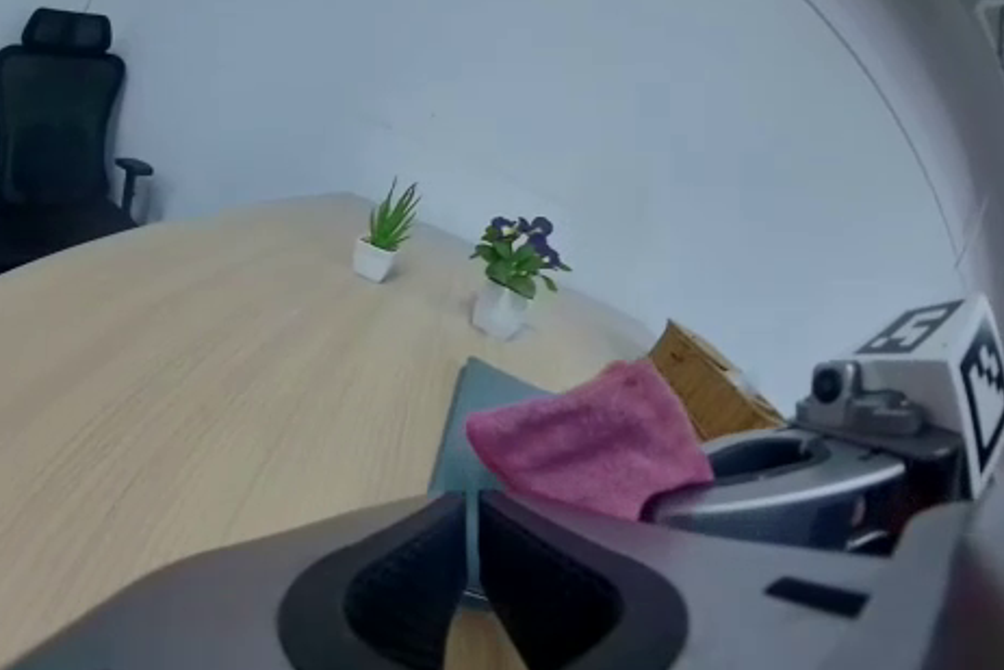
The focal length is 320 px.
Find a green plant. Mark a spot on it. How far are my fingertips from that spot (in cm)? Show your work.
Where the fingertips would meet: pixel (485, 472), depth: about 11.0 cm
Green plant: pixel (517, 254), depth: about 37.0 cm
Ahead = object depth - fingertip depth = 37.0 - 11.0 = 26.0 cm
Right of the fingertips: about 5.5 cm
Down from the fingertips: about -13.2 cm
Distance = sqrt(ahead^2 + right^2 + down^2) = sqrt(26.0^2 + 5.5^2 + (-13.2)^2) = 29.7 cm
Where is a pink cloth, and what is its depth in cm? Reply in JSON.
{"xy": [603, 447], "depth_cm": 11.3}
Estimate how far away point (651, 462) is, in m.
0.106
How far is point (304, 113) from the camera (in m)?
0.872
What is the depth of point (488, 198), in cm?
93.6
